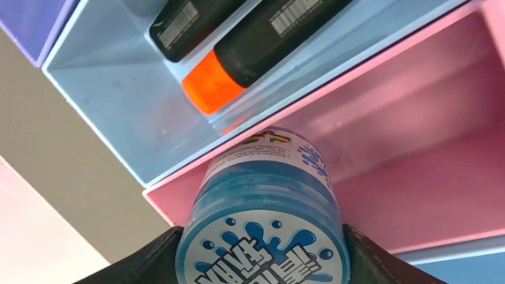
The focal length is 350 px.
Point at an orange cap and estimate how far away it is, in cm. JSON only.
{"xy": [209, 88], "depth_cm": 18.9}
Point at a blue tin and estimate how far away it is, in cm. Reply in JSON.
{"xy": [262, 265], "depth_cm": 11.7}
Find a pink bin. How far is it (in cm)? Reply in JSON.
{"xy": [425, 132], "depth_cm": 17.1}
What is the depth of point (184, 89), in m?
0.214
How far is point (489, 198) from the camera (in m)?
0.122
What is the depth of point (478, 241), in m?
0.115
